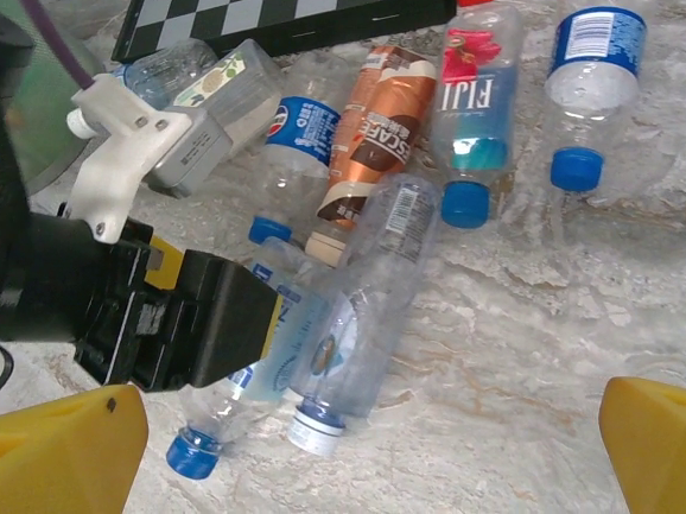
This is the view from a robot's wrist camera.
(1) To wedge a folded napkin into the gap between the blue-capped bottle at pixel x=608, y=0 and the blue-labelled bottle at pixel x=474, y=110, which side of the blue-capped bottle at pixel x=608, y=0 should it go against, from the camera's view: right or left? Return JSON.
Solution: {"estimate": "left"}
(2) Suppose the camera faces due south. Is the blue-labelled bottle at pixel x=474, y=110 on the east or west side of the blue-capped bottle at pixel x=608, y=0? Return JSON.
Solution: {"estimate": "east"}
